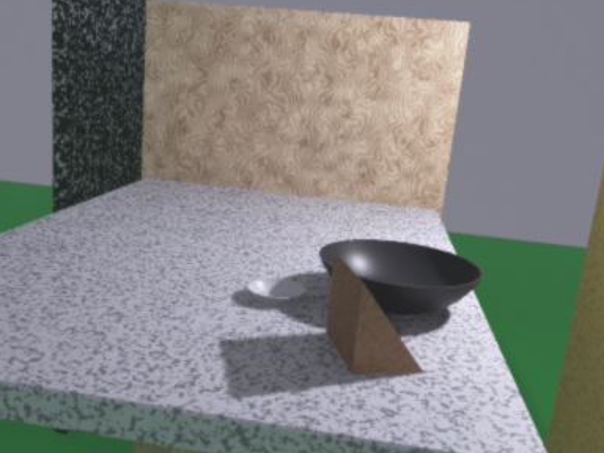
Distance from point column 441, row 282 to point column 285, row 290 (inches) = 6.9
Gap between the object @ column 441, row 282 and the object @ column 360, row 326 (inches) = 0.9
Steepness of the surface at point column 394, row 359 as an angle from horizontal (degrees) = 90
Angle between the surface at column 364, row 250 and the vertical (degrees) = 32
